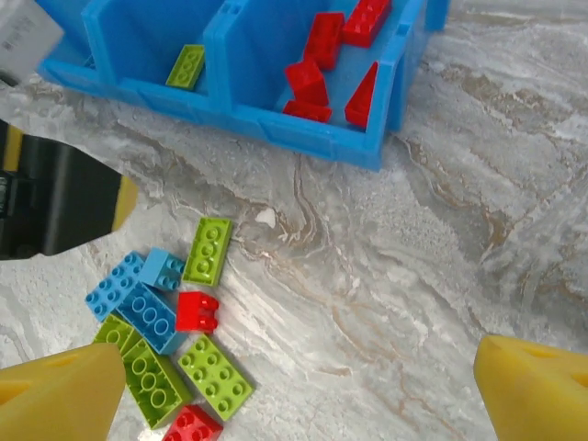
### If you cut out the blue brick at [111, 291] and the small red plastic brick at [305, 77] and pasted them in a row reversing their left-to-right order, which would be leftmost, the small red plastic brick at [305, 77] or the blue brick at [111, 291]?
the small red plastic brick

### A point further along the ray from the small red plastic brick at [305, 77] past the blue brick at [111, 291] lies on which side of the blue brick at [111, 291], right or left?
left

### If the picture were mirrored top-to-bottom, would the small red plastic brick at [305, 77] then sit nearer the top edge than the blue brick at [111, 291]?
no

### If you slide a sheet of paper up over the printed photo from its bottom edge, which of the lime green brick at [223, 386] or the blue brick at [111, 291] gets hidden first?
the lime green brick

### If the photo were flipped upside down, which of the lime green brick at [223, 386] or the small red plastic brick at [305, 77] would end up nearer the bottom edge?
the small red plastic brick

